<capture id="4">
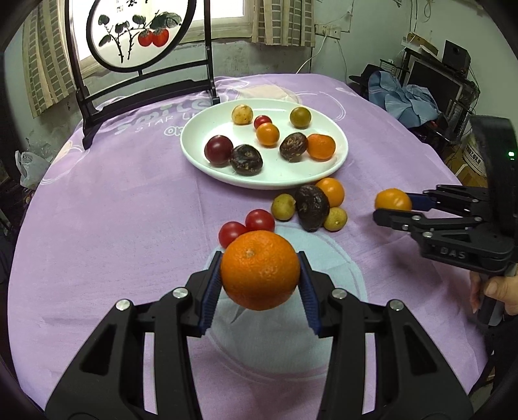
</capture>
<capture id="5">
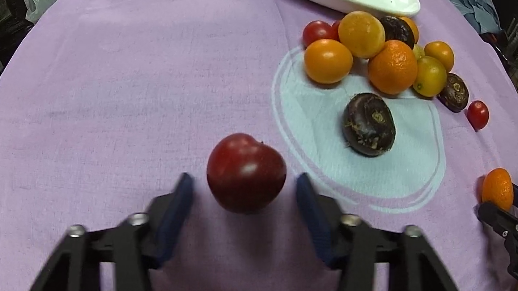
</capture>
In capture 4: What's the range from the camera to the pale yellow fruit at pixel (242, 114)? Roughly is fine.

The camera is 32cm from the pale yellow fruit at pixel (242, 114).

